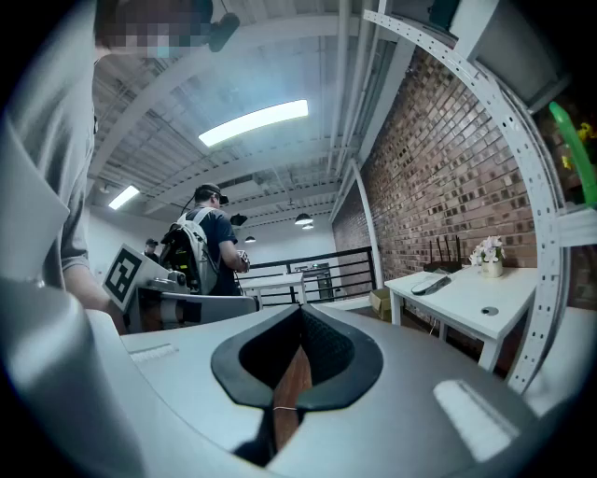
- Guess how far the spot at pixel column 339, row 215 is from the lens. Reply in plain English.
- Looking through the camera, the spot at pixel column 339, row 215 is about 414 cm away.
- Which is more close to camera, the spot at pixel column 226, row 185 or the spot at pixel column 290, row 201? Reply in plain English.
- Of the spot at pixel column 226, row 185 and the spot at pixel column 290, row 201, the lower depth value goes to the spot at pixel column 226, row 185.
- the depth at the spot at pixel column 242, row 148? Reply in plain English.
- Judging by eye, the spot at pixel column 242, row 148 is 224 cm from the camera.
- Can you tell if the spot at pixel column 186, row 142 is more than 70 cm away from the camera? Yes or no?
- Yes.
